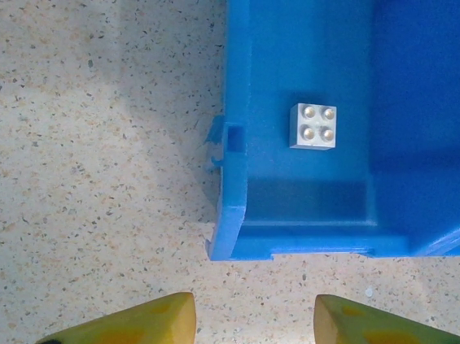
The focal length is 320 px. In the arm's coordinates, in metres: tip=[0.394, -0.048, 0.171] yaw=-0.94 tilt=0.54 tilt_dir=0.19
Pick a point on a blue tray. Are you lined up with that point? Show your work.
Blue tray: pixel (411, 183)
Where the gripper would land: (214, 254)
Gap right in the picture ≈ 0.138 m
Gap up in the picture ≈ 0.045 m
Picture right, in the arm's axes = (cos(yaw), sin(yaw)) = (cos(-0.94), sin(-0.94)) = (0.590, -0.808)
Picture up, in the arm's axes = (-sin(yaw), cos(yaw)) = (0.808, 0.590)
Move = gap right * picture right + gap up * picture up = 0.138 * (0.590, -0.808) + 0.045 * (0.808, 0.590) = (0.118, -0.085) m
New position = tip + move = (0.394, -0.048) + (0.118, -0.085) = (0.512, -0.133) m
Length of the move = sqrt(0.118^2 + (-0.085)^2) = 0.145 m
Lined up (within 0.02 m)? 0.145 >= 0.02, so no
